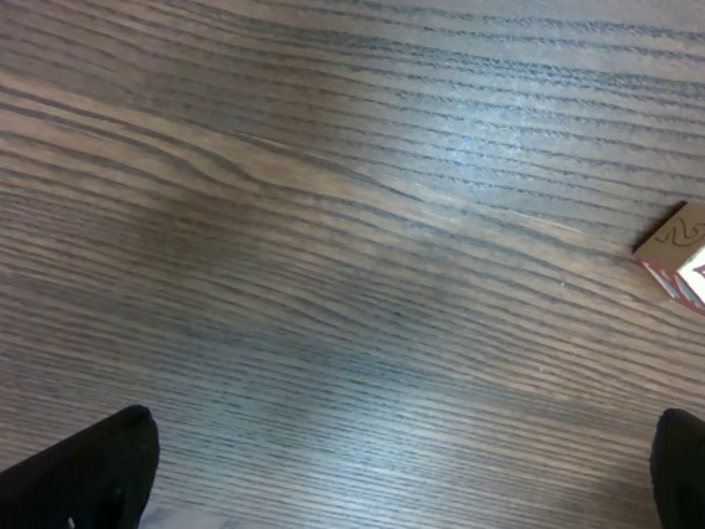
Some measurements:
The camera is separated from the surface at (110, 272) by 19.2 centimetres.
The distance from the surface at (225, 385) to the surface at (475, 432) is 10.8 centimetres.
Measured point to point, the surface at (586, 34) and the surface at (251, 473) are 22.2 centimetres apart.
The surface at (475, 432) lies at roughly 20.4 centimetres from the camera.
